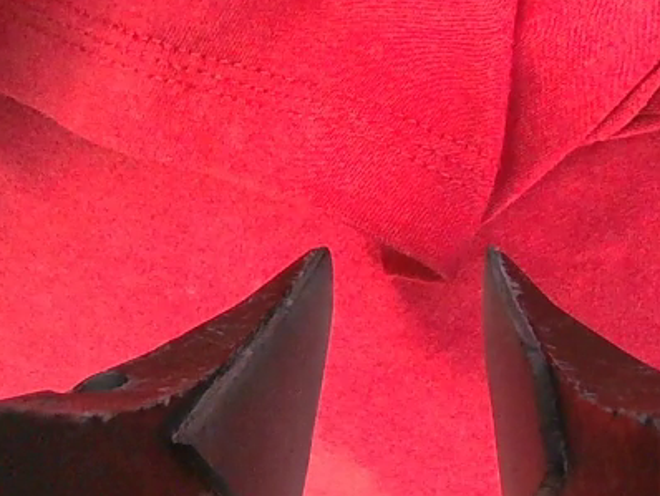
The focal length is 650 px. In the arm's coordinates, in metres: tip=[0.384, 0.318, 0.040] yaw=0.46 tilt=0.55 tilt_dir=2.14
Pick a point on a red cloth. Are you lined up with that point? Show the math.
Red cloth: at (611, 34)
Going straight down, the gripper lands at: (409, 245)
Error right in the picture: about 0.042 m
Error up in the picture: about 0.052 m
Picture right, in the arm's axes = (cos(yaw), sin(yaw)) = (cos(0.46), sin(0.46)) = (0.896, 0.444)
Picture up, in the arm's axes = (-sin(yaw), cos(yaw)) = (-0.444, 0.896)
Move = error right * picture right + error up * picture up = 0.042 * (0.896, 0.444) + 0.052 * (-0.444, 0.896) = (0.015, 0.065) m
New position = tip + move = (0.384, 0.318) + (0.015, 0.065) = (0.399, 0.383) m
Length of the move = sqrt(0.015^2 + 0.065^2) = 0.067 m
Lined up (within 0.02 m)? 0.067 >= 0.02, so no
